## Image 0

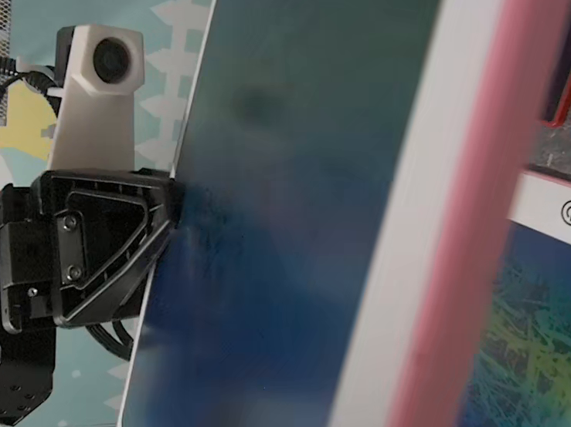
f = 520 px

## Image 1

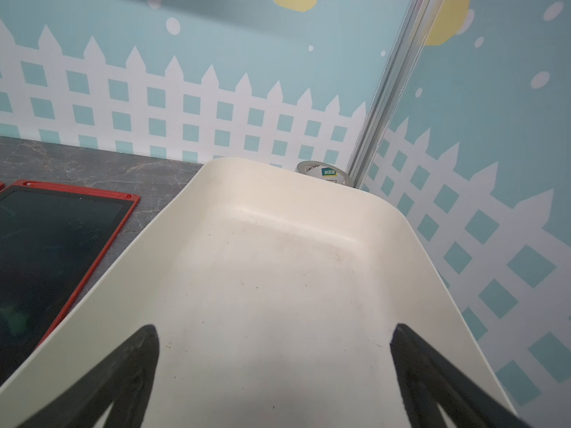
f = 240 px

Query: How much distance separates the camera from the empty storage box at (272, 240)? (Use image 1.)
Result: Its depth is about 32.4 centimeters.
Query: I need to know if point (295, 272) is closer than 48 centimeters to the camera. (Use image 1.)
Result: Yes.
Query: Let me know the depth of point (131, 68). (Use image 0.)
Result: Estimated at 24.5 centimeters.
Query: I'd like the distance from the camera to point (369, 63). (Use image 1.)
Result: Estimated at 45.9 centimeters.
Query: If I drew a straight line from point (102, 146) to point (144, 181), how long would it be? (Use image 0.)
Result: Looks like 5.6 centimeters.
